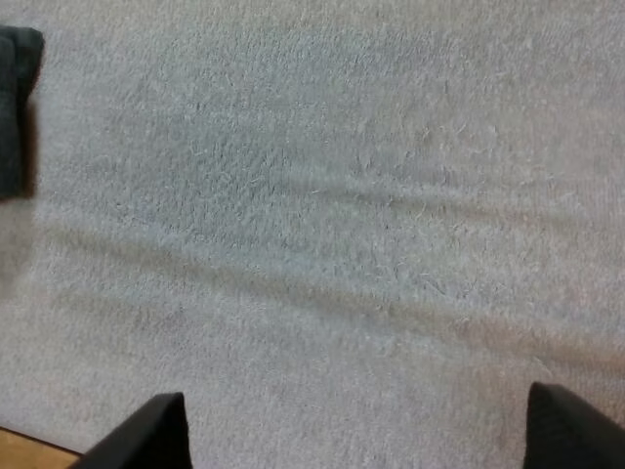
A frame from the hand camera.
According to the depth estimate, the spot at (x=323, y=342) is 12.0 inches from the camera.
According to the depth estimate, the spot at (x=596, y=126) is 11.0 inches from the camera.
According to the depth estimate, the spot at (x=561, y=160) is 11.1 inches from the camera.
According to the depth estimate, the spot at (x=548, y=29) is 11.5 inches from the camera.
